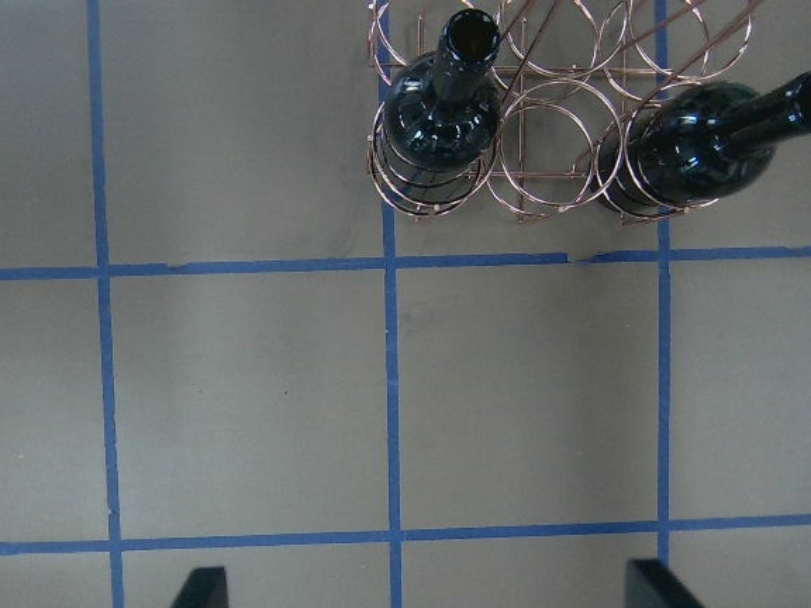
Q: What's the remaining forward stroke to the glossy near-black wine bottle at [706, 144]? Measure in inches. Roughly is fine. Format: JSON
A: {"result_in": 9}
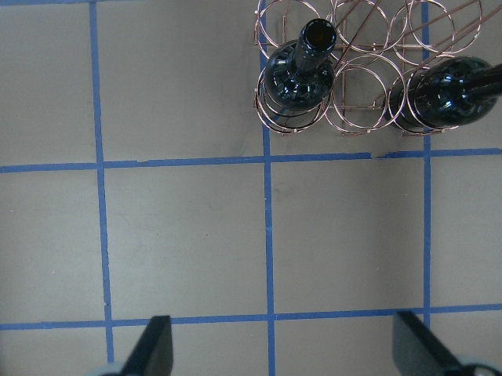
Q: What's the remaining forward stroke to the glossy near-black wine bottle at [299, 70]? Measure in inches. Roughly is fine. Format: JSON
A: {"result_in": 7}
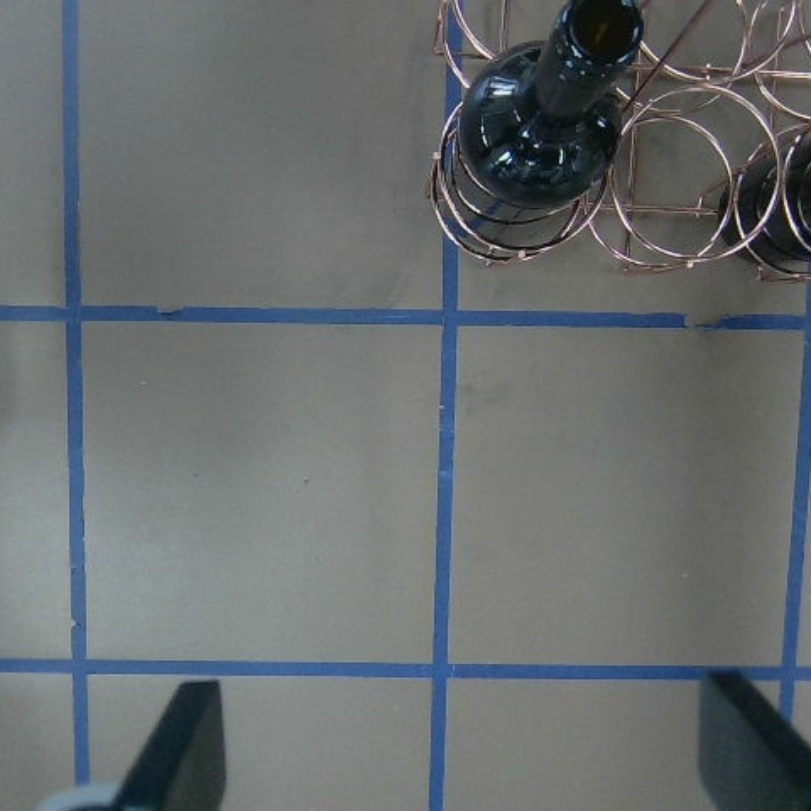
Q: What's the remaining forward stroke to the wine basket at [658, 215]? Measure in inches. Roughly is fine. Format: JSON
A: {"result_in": 14}
